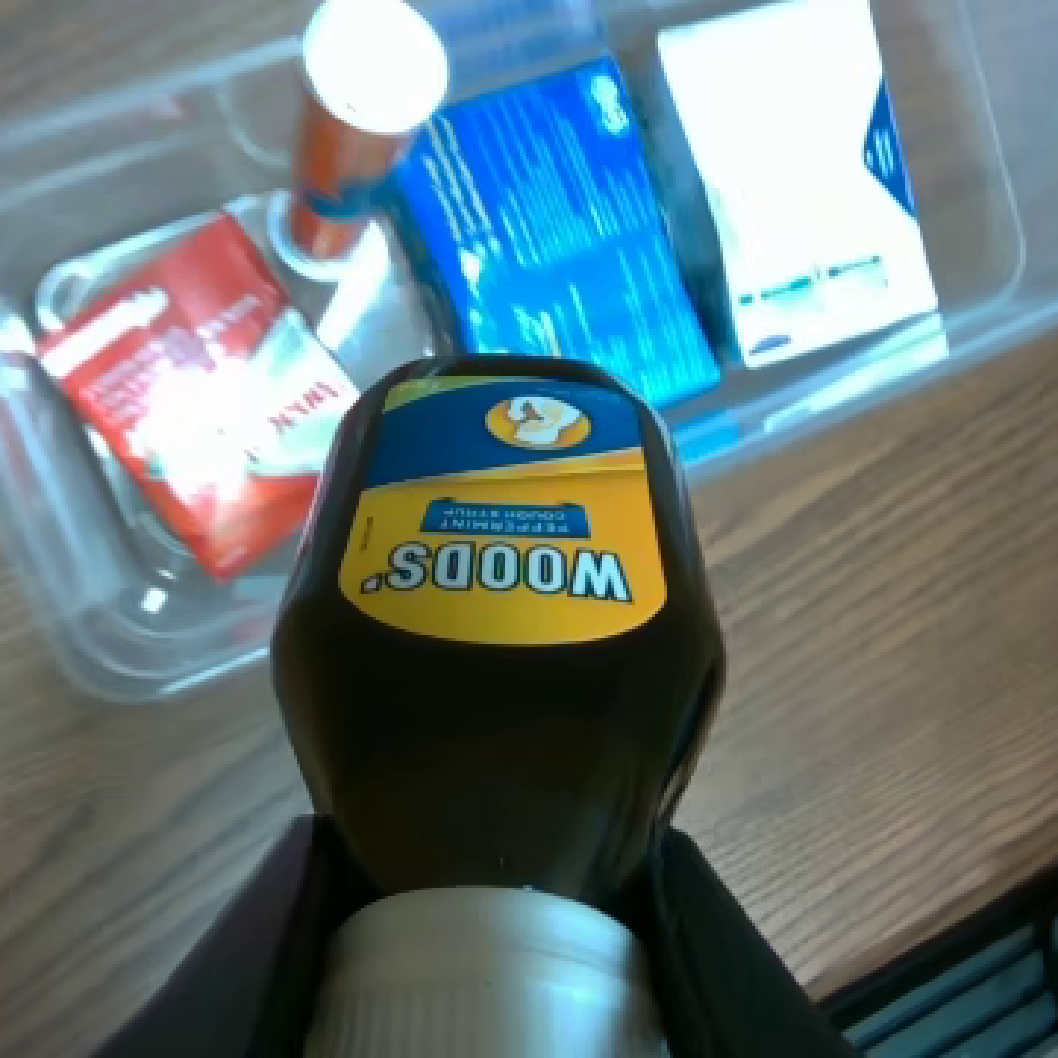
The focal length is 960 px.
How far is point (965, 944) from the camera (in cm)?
39.8
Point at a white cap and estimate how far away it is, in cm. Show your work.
Position in the image: (474, 971)
Edges: (327, 972), (645, 972)
Span in the image = 645 - 327 = 318 px
Real span: about 2.5 cm
Depth = focal length * real span / span in the image = 960 * 2.5 / 318 = 7.5 cm
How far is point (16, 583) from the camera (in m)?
0.31
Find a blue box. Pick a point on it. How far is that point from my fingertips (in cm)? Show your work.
Where the fingertips would meet: pixel (475, 870), depth: about 9.5 cm
Blue box: pixel (533, 233), depth: about 29.8 cm
Forward = object depth - fingertip depth = 29.8 - 9.5 = 20.3 cm
Right of the fingertips: about 1.6 cm
Down from the fingertips: about -12.7 cm
Total distance = sqrt(forward^2 + right^2 + down^2) = sqrt(20.3^2 + 1.6^2 + (-12.7)^2) = 24.0 cm
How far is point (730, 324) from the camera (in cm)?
31.0
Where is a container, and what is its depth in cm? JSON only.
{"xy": [39, 204], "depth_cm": 29.8}
